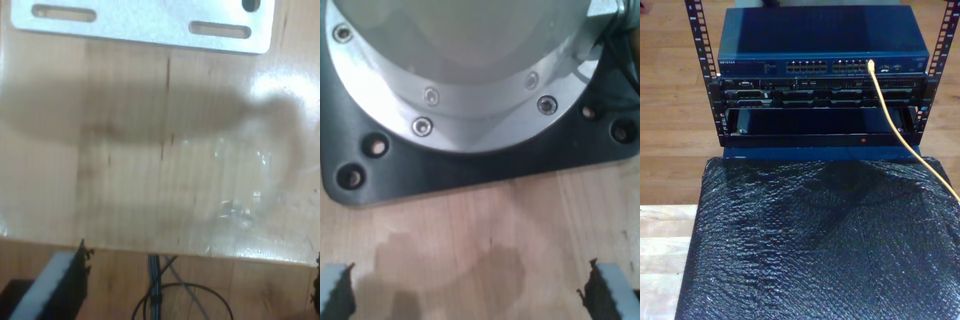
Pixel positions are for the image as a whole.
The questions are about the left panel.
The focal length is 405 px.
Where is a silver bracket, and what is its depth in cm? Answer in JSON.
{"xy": [145, 27], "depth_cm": 20.8}
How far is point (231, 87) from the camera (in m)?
0.219
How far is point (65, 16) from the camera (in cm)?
20.7
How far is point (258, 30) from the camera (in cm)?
21.1
